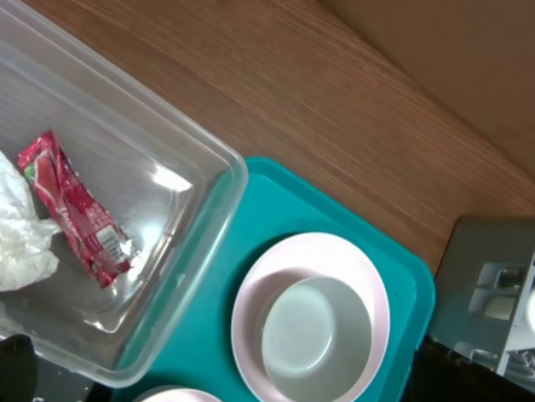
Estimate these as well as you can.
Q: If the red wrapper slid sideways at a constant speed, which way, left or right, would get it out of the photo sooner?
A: Left.
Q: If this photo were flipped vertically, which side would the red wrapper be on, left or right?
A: Left.
